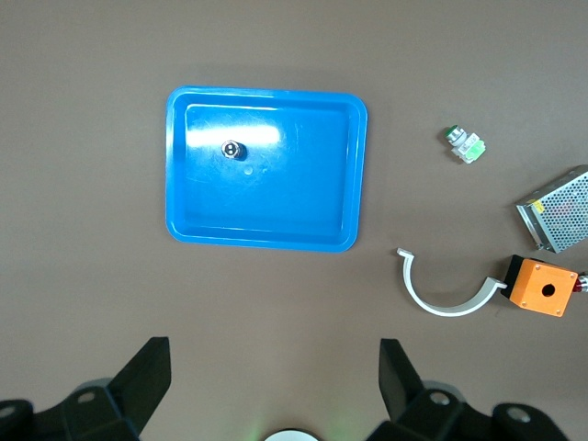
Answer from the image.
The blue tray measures 33.2 cm across.
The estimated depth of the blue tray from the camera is 63.2 cm.
